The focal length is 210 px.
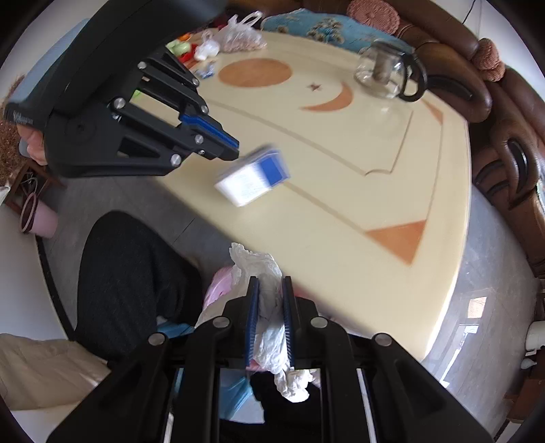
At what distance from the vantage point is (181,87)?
12.1 cm

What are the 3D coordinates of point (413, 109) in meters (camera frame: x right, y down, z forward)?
(0.387, -0.326, 0.396)

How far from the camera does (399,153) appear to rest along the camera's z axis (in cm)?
34.1

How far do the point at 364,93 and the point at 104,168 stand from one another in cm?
55.8

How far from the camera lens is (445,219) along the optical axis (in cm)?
29.2

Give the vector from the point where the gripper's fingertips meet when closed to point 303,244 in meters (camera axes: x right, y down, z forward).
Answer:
(0.046, -0.017, 0.160)

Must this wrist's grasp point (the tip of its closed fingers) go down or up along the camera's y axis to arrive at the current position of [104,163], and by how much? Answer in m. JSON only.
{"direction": "up", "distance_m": 0.069}

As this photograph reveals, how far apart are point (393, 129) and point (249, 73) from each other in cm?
39.0

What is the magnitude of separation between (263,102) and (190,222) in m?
0.575

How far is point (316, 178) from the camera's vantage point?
32.3 centimetres

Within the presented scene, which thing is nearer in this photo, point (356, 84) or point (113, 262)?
point (113, 262)

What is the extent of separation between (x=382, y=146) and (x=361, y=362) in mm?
404

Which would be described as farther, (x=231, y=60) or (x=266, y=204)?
(x=231, y=60)

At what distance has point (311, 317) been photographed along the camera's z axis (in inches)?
3.18

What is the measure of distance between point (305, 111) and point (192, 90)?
311 mm

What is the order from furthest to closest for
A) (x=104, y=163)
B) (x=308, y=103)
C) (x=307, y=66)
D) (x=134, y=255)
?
(x=307, y=66) > (x=308, y=103) > (x=134, y=255) > (x=104, y=163)

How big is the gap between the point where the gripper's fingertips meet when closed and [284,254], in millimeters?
157

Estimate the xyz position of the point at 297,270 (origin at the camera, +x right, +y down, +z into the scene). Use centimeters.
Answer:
(3.7, 5.4, 27.7)

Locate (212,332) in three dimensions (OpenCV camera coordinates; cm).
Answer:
(-2.1, 3.7, 6.8)

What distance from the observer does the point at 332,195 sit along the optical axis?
312mm

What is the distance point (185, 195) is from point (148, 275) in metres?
0.187

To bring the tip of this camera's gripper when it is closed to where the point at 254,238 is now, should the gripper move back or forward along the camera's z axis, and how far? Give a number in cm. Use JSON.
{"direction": "forward", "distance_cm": 16.5}

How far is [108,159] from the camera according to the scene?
0.253ft

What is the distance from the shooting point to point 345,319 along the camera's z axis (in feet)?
0.847

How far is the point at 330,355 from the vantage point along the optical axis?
0.184 feet

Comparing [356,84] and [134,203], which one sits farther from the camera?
[134,203]

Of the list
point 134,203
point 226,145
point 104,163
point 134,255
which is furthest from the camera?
point 134,203
